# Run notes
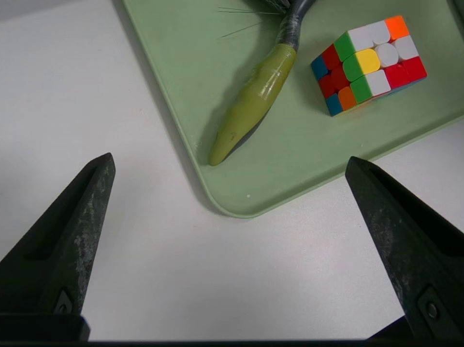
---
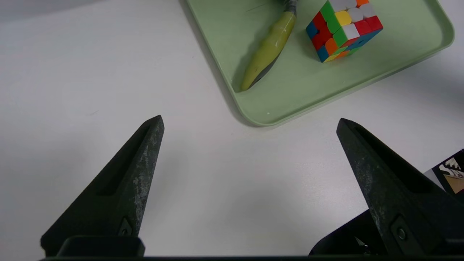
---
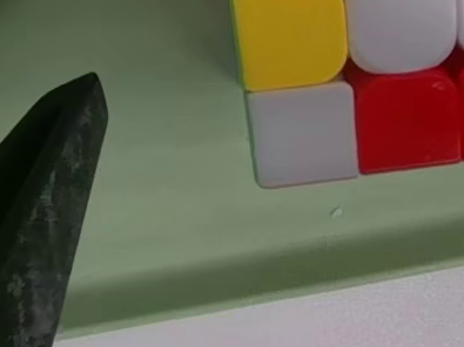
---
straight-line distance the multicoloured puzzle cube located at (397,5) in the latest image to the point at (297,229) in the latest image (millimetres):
91
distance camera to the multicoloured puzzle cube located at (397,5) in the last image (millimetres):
119
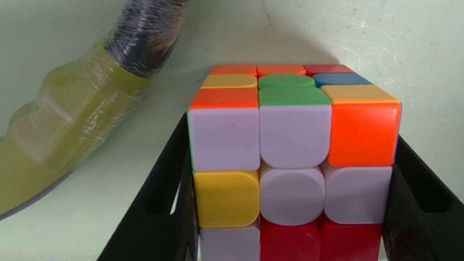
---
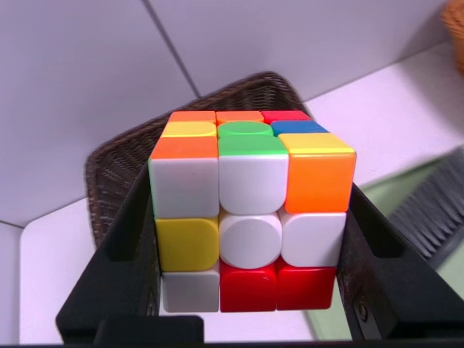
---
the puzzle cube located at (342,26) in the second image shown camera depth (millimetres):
264
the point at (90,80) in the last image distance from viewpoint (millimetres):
347
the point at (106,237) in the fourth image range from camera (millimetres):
166
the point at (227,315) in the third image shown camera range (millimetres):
212
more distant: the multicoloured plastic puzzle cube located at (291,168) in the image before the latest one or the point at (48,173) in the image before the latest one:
point at (48,173) in the image before the latest one
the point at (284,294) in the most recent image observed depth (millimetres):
110
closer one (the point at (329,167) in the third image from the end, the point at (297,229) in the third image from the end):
point at (329,167) in the third image from the end
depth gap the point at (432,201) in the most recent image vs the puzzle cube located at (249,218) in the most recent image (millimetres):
256
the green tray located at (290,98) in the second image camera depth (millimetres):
297
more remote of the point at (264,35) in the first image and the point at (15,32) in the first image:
point at (264,35) in the first image
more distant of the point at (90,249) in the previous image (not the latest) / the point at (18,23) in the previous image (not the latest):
point at (90,249) in the previous image (not the latest)
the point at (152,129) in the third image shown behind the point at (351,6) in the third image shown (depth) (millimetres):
68
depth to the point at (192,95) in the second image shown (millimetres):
277
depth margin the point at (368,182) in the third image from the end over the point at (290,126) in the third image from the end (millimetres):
66
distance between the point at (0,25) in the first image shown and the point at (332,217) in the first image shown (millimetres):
320
